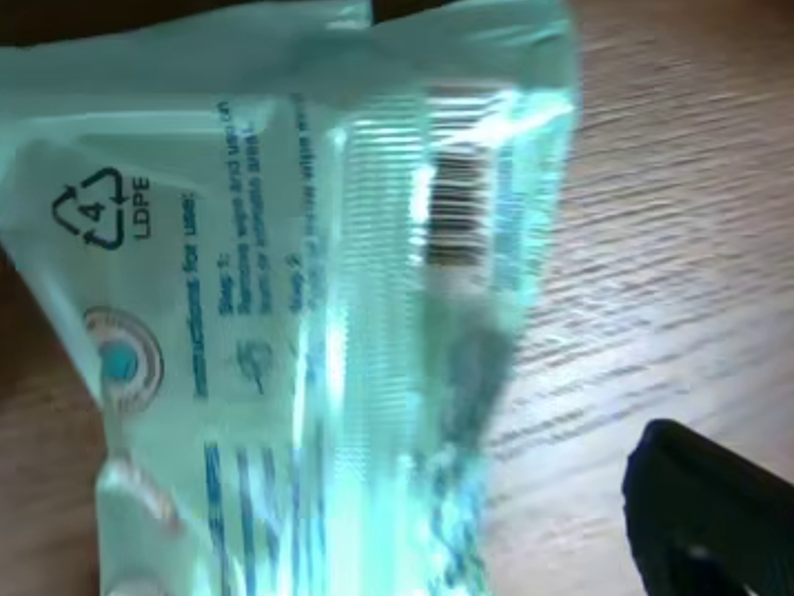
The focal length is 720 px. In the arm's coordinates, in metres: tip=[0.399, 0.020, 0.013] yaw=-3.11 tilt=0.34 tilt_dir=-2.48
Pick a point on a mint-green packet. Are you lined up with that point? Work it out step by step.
Mint-green packet: at (258, 173)
Where the gripper would land: (294, 464)
Error right in the image: about -0.005 m
Error up in the image: about 0.040 m
Image right, in the arm's axes = (cos(yaw), sin(yaw)) = (cos(-3.11), sin(-3.11)) = (-1.000, -0.032)
Image up, in the arm's axes = (-sin(yaw), cos(yaw)) = (0.032, -1.000)
Move = error right * image right + error up * image up = -0.005 * (-1.000, -0.032) + 0.040 * (0.032, -1.000) = (0.006, -0.040) m
Target = tip + move = (0.399, 0.020) + (0.006, -0.040) = (0.405, -0.020) m
Length of the move = sqrt(0.006^2 + (-0.040)^2) = 0.040 m
Lined up (within 0.02 m)? 0.040 >= 0.02, so no
